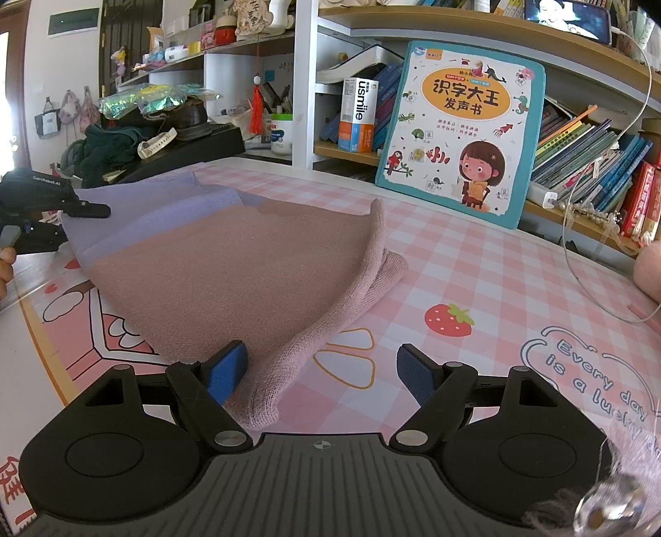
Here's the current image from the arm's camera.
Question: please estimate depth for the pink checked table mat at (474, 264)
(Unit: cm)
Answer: About 29.1 cm.

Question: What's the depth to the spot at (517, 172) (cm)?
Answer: I'd say 37.1 cm.

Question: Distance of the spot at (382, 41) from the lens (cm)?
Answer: 55.1 cm.

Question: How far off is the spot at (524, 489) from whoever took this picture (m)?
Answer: 0.035 m.

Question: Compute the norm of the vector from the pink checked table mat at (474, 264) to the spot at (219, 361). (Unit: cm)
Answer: They're about 27.5 cm apart.

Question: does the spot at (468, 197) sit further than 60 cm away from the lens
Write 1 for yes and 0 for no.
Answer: 0

